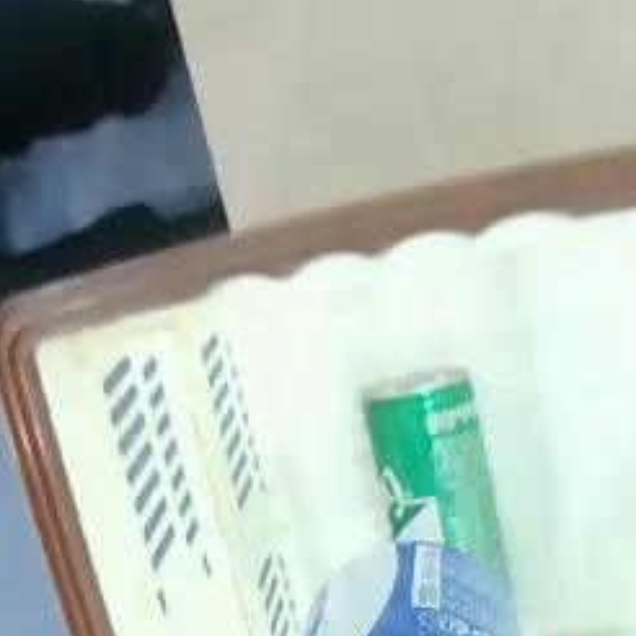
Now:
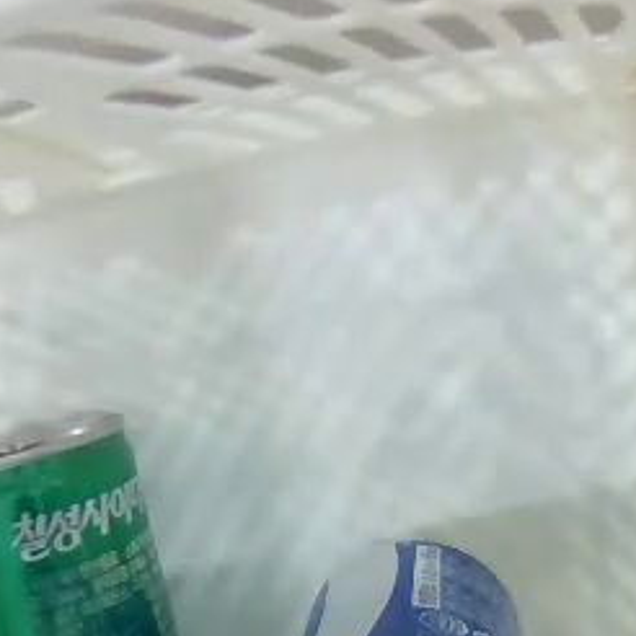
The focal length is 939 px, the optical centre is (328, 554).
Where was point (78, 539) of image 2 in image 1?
[452, 424]
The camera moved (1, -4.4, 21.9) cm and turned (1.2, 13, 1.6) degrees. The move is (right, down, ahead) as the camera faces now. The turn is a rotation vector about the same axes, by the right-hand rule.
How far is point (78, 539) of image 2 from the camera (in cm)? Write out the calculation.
In image 1: (452, 424)
Lens distortion: small
Without the rotation = (452, 424) rotated by (-1.2, -13, -1.6) degrees = (235, 444)
Shift in x = 235 - 78 = 157 px
Pixels from centre = 235 - 328 = -93 px
Depth = (focal length × move right - pixels from centre × move ahead) / shift = (939 × 1 - (-93) × 21.9) / 157 = (939 - (-2036.7)) / 157 = 2975.7 / 157 = 19.0 cm
